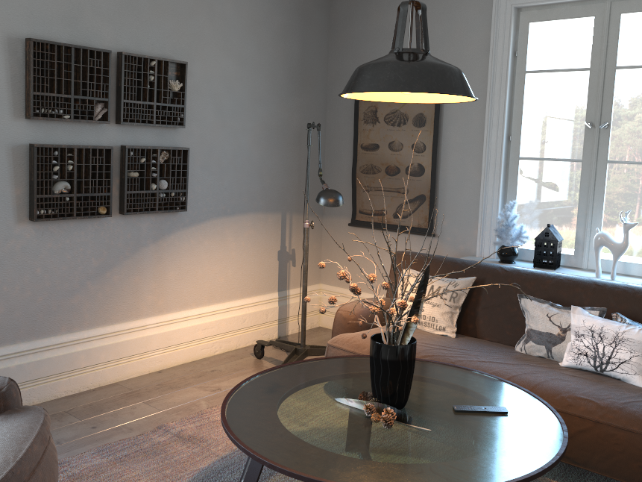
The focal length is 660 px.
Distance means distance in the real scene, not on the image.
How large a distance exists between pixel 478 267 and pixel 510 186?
79 cm

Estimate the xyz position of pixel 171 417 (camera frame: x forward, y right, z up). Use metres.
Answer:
(3.60, -0.81, -0.96)

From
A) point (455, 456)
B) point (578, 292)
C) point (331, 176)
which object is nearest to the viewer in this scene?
point (455, 456)

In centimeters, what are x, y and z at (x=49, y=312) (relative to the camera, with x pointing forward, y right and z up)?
(377, -153, -40)

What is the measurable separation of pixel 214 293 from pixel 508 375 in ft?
7.44

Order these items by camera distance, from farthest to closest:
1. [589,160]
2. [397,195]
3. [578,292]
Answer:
[397,195]
[589,160]
[578,292]

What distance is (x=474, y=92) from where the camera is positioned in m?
4.49

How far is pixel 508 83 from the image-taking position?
4.32 m

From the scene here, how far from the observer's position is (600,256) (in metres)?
3.89

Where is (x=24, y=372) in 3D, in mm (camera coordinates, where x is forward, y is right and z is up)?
(3653, -1624, -720)

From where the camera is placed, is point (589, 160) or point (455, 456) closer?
point (455, 456)

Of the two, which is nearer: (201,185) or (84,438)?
(84,438)

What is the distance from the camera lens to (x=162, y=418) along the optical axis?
11.7 ft

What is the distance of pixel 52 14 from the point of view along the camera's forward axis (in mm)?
3583

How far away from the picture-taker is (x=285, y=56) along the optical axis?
494 cm

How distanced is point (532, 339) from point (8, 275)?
2.80 metres

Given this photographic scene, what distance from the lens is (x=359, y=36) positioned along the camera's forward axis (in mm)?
5082

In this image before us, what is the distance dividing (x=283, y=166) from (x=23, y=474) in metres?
3.27

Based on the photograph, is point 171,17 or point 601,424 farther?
point 171,17

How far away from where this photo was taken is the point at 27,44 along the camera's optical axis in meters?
3.46

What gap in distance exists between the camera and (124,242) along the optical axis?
408 cm

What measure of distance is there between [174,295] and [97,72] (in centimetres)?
149

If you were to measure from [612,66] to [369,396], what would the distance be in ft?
8.66
